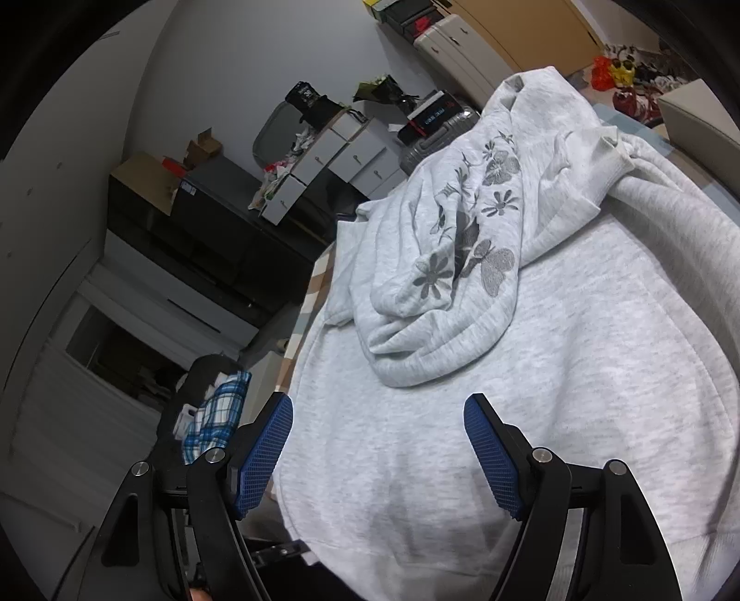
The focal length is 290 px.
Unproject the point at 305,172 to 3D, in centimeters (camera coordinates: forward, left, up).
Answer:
(150.9, 42.1, 86.3)

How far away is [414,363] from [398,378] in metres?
0.026

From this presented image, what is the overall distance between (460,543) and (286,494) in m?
0.173

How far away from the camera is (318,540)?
0.617 ft

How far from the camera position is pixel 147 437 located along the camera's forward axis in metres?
1.988

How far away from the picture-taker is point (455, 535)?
136 mm

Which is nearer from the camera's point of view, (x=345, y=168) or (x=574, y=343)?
(x=574, y=343)

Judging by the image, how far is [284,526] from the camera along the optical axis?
204 millimetres

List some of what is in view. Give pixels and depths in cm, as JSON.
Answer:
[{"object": "blue plaid cloth", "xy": [217, 417], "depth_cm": 45.2}]

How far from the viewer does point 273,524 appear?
0.678ft

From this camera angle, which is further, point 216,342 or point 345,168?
point 216,342

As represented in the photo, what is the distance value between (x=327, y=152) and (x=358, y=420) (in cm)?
155.7

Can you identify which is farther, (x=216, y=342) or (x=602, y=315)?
(x=216, y=342)

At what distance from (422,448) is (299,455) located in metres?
0.163

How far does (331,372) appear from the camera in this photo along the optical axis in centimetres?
36.9

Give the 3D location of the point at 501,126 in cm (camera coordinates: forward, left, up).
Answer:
(27.1, -15.6, 23.8)

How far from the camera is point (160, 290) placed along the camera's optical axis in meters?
2.409

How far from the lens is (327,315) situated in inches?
16.84
